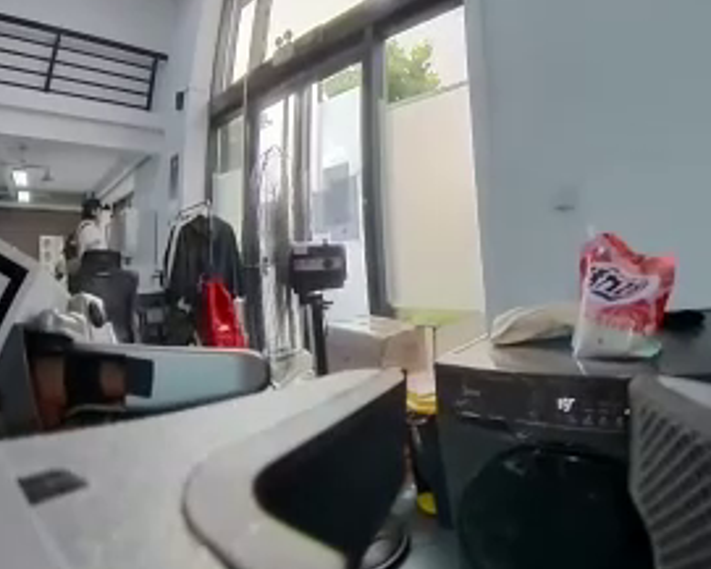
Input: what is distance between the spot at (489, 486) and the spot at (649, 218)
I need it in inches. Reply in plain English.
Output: Approximately 38.2 inches.
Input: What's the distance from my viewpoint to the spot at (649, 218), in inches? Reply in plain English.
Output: Depth: 41.1 inches.
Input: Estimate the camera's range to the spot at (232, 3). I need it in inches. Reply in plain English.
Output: Maybe 162.0 inches.
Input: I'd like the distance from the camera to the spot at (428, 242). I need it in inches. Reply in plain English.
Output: Roughly 86.6 inches from the viewpoint.
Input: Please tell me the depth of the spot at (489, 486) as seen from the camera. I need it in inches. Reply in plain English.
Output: Roughly 29.8 inches.
